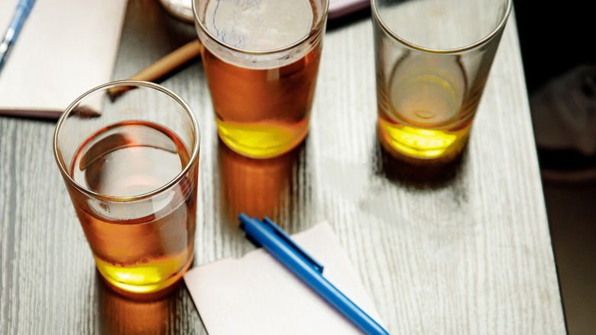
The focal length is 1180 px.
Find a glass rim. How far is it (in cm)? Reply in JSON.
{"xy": [137, 196], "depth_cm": 56.9}
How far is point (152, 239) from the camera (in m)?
0.601
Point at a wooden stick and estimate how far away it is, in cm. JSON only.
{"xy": [165, 64], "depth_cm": 71.4}
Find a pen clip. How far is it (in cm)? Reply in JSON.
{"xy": [292, 244], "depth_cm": 65.6}
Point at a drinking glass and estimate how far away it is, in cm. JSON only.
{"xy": [133, 183], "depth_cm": 62.5}
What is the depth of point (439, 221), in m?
0.678
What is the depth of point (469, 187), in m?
0.692
